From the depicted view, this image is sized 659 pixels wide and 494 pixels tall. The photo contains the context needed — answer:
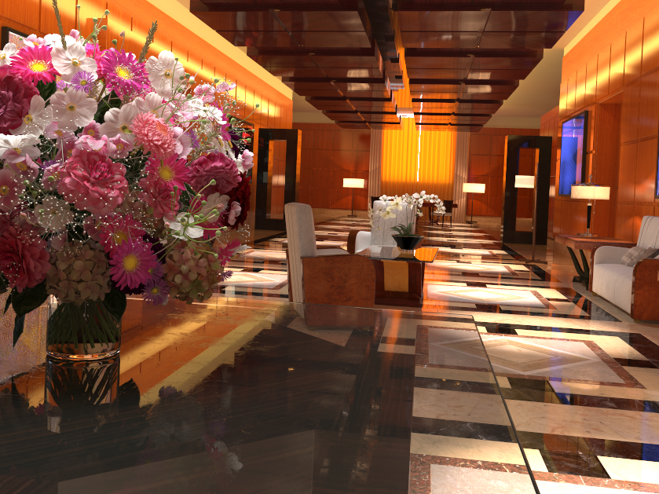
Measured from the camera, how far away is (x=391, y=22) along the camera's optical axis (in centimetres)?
1251

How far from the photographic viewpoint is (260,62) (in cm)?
1218

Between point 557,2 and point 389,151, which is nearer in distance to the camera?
point 557,2

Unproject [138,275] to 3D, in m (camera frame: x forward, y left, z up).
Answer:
(1.16, 0.32, -0.05)

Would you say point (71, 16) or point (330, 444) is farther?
point (71, 16)

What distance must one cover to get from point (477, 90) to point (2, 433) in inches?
574

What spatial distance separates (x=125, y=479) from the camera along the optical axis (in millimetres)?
815

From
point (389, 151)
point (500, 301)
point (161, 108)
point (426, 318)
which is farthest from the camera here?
point (389, 151)

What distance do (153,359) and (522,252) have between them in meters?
13.1

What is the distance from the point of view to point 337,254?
230 inches

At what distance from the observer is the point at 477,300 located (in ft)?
24.0

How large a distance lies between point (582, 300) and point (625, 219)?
2291 mm

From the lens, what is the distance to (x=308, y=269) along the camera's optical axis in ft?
17.0

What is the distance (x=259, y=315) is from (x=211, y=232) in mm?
591

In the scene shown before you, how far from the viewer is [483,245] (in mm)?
15212

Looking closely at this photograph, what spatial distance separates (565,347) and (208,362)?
4376 millimetres

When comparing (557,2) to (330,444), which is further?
(557,2)

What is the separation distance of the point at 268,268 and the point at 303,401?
812 centimetres

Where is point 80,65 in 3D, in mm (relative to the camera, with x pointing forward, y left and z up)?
(1134, 417, 303)

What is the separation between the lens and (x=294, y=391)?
120 cm

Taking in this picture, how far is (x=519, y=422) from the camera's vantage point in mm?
3471

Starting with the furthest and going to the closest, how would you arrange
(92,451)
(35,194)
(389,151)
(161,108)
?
(389,151)
(161,108)
(35,194)
(92,451)

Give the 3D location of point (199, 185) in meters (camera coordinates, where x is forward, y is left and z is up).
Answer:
(1.24, 0.23, 0.11)
